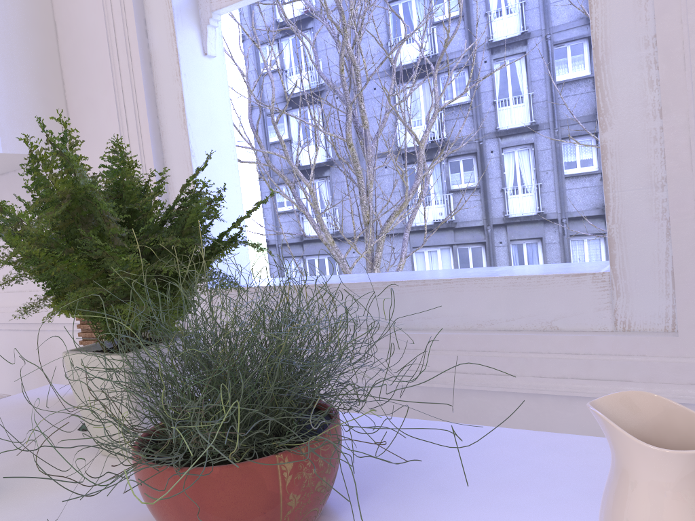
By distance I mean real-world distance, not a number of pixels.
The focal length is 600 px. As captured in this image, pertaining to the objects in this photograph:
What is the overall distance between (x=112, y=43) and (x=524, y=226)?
344 cm

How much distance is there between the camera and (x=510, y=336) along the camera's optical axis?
45.7 inches

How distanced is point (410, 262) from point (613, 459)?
4524 millimetres

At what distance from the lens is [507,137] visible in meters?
4.46

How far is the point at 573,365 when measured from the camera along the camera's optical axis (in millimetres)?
1098

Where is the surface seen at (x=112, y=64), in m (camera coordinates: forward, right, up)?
(1.67, -0.65, 0.54)

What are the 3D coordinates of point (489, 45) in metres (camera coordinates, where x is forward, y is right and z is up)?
(4.45, 1.05, 1.59)

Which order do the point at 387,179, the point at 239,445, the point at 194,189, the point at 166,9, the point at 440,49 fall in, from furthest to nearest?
the point at 387,179 → the point at 440,49 → the point at 166,9 → the point at 194,189 → the point at 239,445

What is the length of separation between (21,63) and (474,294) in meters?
1.43

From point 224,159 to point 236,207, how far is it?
142 mm

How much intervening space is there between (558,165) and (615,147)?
11.2ft

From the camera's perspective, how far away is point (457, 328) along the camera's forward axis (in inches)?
49.5

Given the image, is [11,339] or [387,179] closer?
[11,339]

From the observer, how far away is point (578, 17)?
13.5 feet

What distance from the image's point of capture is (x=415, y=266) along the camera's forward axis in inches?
196

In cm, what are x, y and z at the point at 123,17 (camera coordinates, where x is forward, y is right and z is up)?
(164, -61, 66)

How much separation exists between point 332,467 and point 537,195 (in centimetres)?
405

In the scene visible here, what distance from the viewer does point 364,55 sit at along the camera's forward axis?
5012 millimetres

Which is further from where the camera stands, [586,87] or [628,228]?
[586,87]

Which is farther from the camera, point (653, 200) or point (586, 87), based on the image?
point (586, 87)

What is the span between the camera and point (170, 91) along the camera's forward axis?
5.34ft

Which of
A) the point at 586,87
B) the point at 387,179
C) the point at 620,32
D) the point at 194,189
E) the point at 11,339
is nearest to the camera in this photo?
the point at 194,189

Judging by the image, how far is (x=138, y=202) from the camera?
2.86ft
